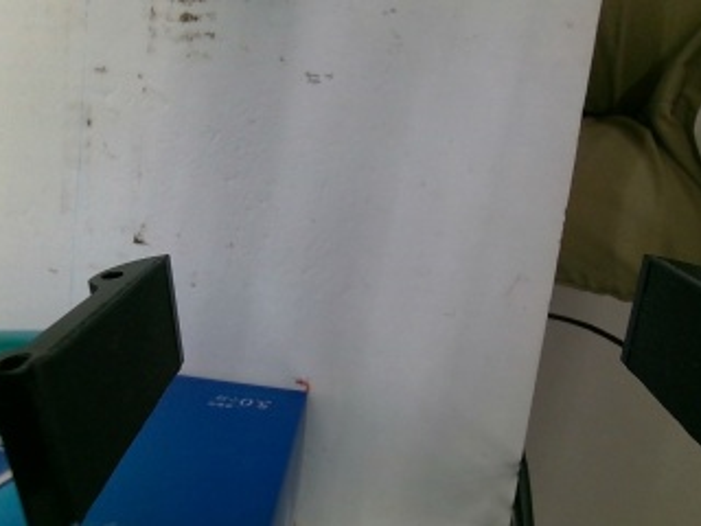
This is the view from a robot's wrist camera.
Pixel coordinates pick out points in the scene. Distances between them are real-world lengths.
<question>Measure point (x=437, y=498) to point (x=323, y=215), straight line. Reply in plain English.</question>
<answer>About 7.7 in.</answer>
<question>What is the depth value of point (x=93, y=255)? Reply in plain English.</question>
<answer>11.6 in from the camera.</answer>
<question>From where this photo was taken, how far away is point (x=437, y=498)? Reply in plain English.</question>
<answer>Close to 12.0 in.</answer>
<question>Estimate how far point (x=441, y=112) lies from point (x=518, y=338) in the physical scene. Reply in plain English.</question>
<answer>It's about 5.7 in.</answer>
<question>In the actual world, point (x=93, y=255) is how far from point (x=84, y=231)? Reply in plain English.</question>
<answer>My estimate is 0.6 in.</answer>
